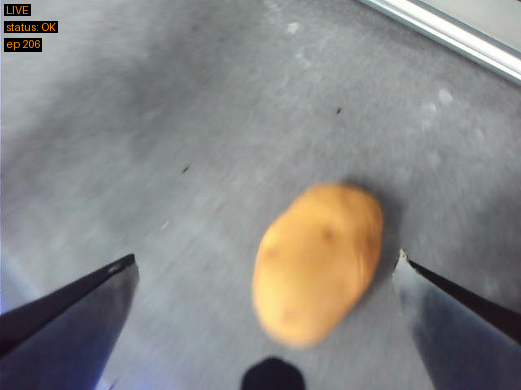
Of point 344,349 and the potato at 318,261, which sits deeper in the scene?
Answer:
point 344,349
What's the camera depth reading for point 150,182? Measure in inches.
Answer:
about 11.3 inches
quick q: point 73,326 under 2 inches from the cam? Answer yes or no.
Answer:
no
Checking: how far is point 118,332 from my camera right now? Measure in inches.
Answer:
about 4.6 inches
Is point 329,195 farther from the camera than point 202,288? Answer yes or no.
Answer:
no
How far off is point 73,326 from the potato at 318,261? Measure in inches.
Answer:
about 4.8 inches
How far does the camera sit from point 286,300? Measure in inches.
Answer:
about 7.5 inches
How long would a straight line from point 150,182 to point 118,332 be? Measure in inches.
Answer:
about 7.3 inches
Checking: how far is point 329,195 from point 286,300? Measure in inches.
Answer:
about 2.4 inches
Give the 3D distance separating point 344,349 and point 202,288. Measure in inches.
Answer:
about 4.0 inches
